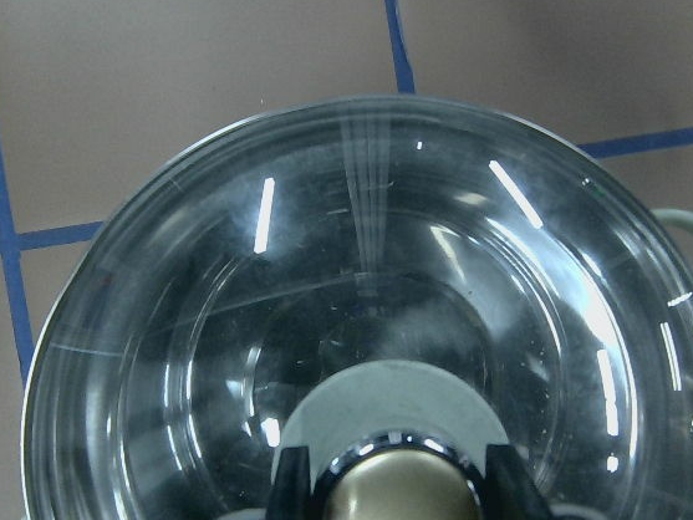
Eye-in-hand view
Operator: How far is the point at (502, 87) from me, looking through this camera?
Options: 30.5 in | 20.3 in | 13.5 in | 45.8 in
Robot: 13.5 in
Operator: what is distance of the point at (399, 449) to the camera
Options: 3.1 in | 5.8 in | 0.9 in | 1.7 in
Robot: 5.8 in
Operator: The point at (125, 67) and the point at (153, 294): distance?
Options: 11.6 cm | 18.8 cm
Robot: 18.8 cm
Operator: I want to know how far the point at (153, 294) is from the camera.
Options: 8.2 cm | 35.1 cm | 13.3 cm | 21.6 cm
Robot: 21.6 cm
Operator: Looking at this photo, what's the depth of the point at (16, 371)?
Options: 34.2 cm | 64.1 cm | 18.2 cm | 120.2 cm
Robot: 34.2 cm
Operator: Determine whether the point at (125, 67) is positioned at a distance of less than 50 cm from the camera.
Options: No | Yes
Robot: Yes
